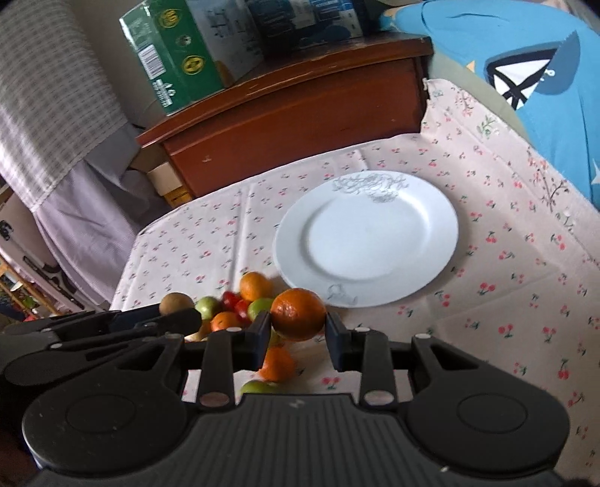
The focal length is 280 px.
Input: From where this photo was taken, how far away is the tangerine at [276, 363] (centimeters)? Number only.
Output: 20.9
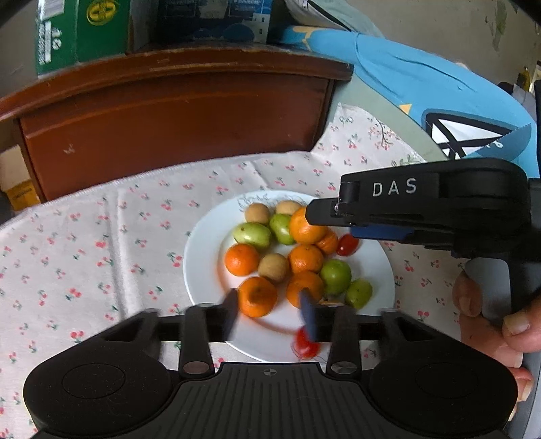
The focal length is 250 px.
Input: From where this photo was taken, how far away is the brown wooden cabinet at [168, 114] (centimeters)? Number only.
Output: 26.5
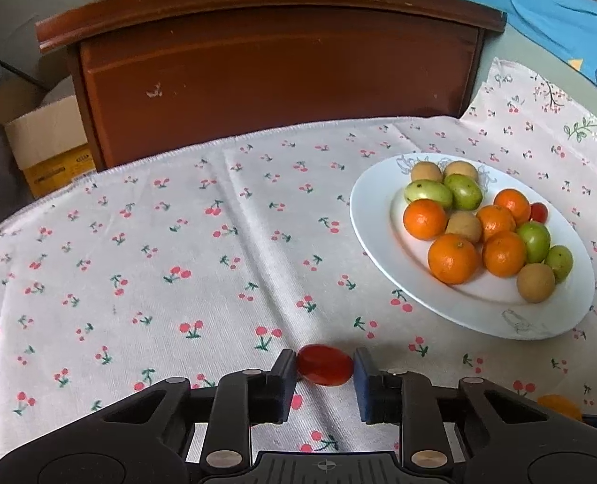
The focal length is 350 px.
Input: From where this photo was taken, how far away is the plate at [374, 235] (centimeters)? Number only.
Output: 22.6
